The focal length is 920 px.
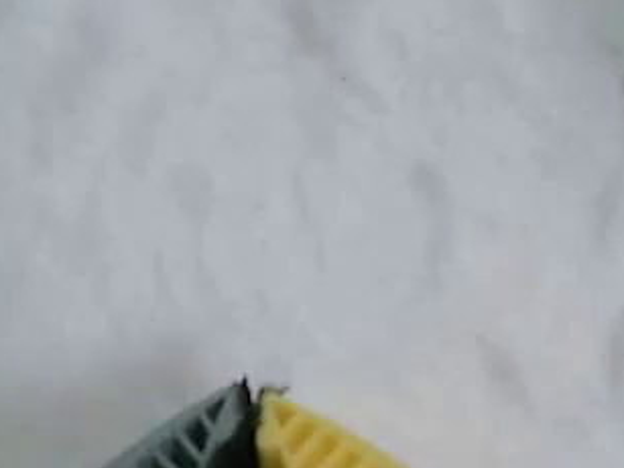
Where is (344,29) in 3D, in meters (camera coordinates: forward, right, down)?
(0.152, 0.005, -0.034)

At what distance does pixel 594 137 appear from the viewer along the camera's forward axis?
0.466 ft

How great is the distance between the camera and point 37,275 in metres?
0.152

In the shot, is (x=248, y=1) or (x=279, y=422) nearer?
(x=279, y=422)

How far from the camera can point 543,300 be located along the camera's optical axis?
0.456 feet

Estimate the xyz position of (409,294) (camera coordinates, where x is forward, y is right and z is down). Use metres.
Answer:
(0.142, 0.015, 0.009)

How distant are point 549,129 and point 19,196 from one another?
88mm

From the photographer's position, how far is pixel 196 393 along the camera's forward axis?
0.475ft

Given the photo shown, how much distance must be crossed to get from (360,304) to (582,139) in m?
0.043

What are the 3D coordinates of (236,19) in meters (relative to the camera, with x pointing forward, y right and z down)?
(0.155, -0.013, -0.036)

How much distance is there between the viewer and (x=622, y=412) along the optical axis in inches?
5.28

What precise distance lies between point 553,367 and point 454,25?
0.056 metres

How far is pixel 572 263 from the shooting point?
0.139 meters

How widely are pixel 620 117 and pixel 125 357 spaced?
87 millimetres

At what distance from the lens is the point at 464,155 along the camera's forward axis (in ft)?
0.476

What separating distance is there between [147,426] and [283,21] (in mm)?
70

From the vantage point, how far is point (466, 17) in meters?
0.149

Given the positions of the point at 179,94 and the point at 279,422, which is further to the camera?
the point at 179,94

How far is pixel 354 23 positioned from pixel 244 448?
72 mm

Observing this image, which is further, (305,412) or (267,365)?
(267,365)

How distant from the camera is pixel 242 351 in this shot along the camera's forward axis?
0.145 m
